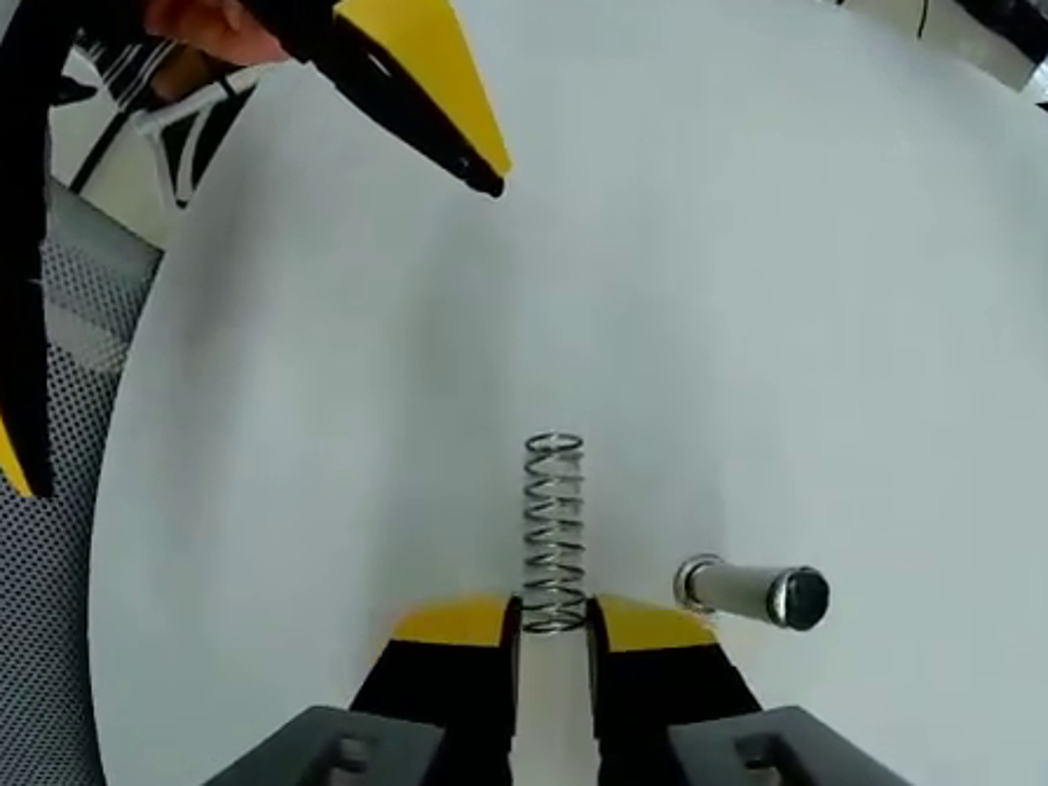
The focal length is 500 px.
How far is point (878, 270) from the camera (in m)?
0.166
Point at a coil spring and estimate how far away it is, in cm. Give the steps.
Position in the image: (554, 519)
Edge pixels: (524, 533), (582, 533)
Span in pixels = 582 - 524 = 58 px
Physical span ≈ 1.6 cm
Depth = focal length × physical span / span in pixels = 500 × 1.6 / 58 = 13.8 cm
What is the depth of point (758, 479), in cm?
13.6
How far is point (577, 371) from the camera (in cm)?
14.9
